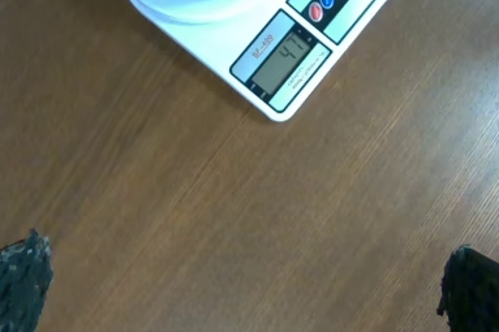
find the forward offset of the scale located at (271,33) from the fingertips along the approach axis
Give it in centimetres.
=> 26.7 cm
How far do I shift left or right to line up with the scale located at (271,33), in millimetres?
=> right by 15 mm
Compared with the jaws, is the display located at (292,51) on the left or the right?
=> right
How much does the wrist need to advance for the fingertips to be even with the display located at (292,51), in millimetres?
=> 261 mm
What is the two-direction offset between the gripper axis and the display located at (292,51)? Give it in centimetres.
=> right by 3.2 cm and down by 3.0 cm
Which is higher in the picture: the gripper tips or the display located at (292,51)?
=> the display located at (292,51)
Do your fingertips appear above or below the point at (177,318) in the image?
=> above
